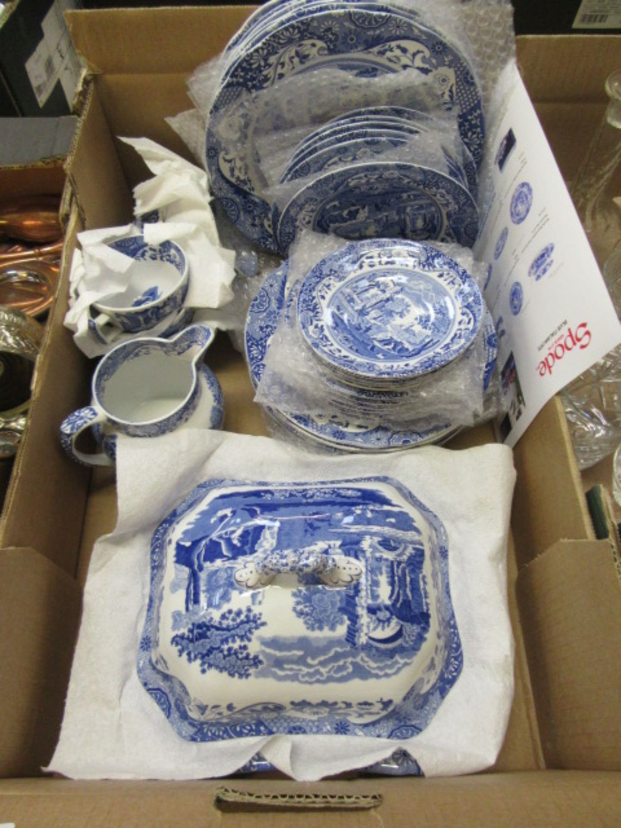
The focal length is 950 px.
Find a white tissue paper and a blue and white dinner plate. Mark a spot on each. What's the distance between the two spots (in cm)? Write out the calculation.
White tissue paper: pixel (123, 595), depth ≈ 89.2 cm
Blue and white dinner plate: pixel (362, 399), depth ≈ 87.2 cm
Offset in the image plane ≈ 29.0 cm
Depth offset = 89.2 − 87.2 = 2.0 cm
Straight-line distance = √(offset in the image plane² + depth offset²) = √(29.0² + 2.0²) = 29.1 cm
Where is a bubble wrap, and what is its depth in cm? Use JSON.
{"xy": [383, 407], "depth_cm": 87.8}
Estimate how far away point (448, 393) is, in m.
0.876
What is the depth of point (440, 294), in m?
0.911
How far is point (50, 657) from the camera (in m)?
0.859
